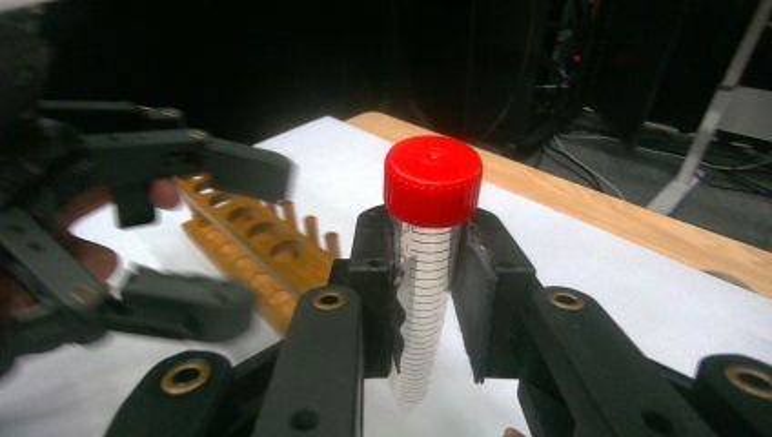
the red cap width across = 1.9 centimetres
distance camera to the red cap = 7.3 centimetres
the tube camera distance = 9.3 centimetres
